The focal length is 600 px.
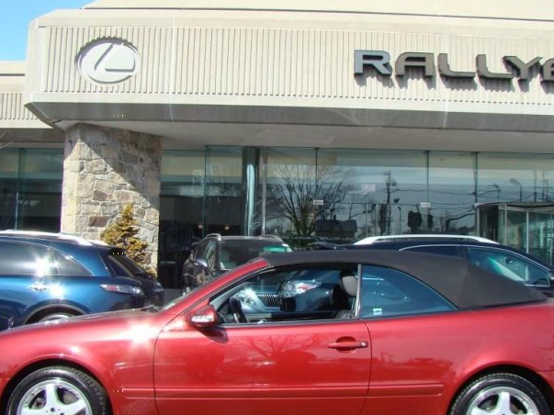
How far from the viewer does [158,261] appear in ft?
49.9

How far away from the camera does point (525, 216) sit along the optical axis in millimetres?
14715

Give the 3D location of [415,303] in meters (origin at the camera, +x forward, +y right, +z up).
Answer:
(4.25, 1.00, -0.69)

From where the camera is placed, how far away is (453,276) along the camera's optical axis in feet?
14.5

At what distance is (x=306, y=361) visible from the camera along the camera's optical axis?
3.99m

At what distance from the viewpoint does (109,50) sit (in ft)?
40.8

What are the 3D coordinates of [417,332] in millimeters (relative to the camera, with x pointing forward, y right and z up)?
(4046, 962, -858)

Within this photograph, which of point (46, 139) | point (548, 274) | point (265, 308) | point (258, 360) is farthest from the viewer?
point (46, 139)

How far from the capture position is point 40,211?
16.4 m

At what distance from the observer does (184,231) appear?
15622 millimetres

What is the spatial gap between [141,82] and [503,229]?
9.34 m

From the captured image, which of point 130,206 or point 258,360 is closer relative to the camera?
point 258,360

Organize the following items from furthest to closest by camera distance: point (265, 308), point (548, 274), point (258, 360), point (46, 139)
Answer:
point (46, 139) > point (548, 274) > point (265, 308) > point (258, 360)

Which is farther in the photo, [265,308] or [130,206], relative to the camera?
[130,206]

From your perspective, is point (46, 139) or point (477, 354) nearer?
point (477, 354)

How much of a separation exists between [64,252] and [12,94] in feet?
28.0

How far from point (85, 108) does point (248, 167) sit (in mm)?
4286

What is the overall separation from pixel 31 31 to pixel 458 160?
1040 centimetres

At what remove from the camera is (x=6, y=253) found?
7396mm

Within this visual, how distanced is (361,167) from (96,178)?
641 cm

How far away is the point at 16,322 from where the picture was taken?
22.7 feet

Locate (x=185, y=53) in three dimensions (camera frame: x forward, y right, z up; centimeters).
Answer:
(1232, -189, 317)

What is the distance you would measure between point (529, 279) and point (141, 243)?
27.3 feet
